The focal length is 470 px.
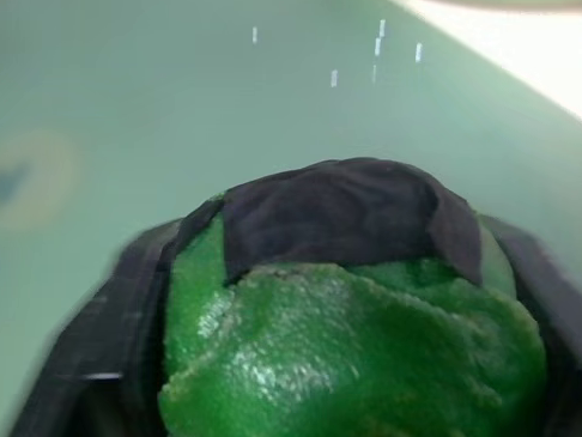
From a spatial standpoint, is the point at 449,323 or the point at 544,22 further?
the point at 544,22

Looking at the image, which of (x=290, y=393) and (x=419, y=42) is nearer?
(x=290, y=393)

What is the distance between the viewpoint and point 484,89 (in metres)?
0.155

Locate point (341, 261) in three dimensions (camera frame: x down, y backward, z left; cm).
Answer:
(0.5, -6.1, -0.6)

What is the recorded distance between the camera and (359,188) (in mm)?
68

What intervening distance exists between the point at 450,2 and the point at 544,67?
0.154 ft

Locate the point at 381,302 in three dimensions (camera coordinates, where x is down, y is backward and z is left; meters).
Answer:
(0.010, -0.057, -0.011)

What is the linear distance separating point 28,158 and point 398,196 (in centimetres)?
14.5

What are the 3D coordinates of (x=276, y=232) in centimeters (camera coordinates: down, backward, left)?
(0.2, -6.4, 0.2)

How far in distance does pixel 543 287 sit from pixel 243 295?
0.042m

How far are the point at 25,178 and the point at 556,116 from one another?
0.564 feet

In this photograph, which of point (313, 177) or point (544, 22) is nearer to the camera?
point (313, 177)

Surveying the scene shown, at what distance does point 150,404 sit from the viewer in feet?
0.197

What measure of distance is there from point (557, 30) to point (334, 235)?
0.152 meters

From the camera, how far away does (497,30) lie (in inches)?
6.71

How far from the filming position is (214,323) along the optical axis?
6.1 centimetres

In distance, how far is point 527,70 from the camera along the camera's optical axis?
158 millimetres

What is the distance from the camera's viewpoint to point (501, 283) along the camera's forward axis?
0.067m

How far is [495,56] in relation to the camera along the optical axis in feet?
0.535

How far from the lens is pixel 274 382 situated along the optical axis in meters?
0.055

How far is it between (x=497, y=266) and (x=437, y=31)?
131mm
